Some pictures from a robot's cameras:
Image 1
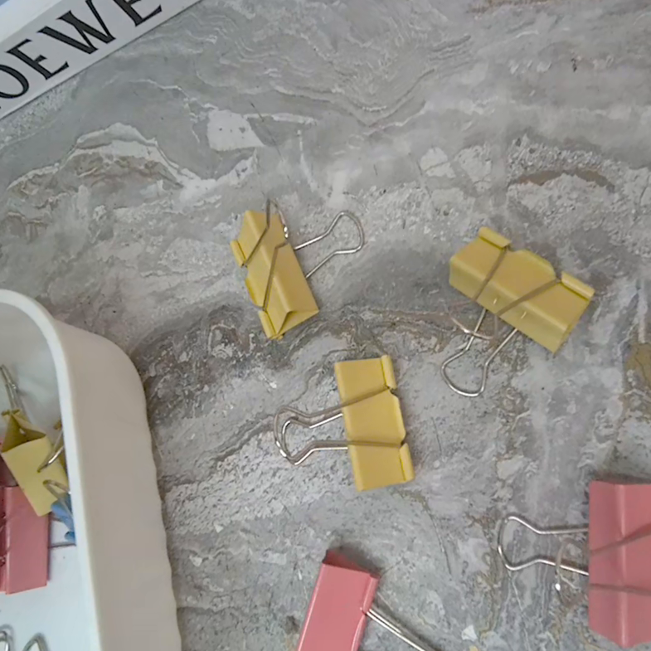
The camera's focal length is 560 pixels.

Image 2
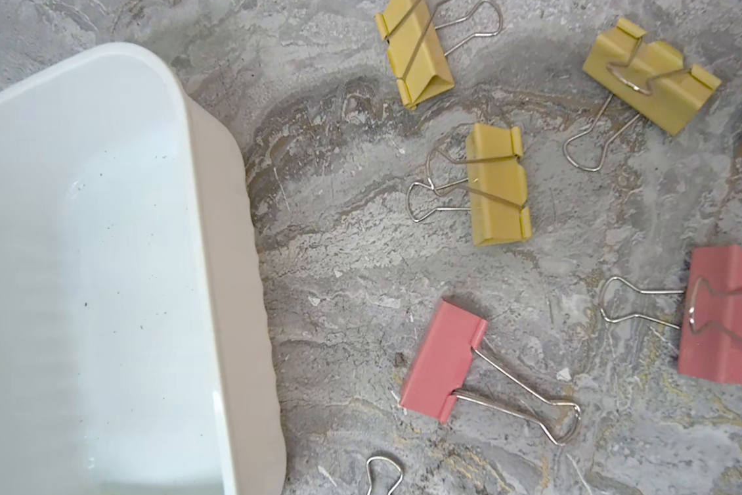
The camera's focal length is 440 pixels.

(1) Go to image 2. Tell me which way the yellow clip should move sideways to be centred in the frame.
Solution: Left.
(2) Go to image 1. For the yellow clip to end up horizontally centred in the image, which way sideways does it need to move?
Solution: Left.
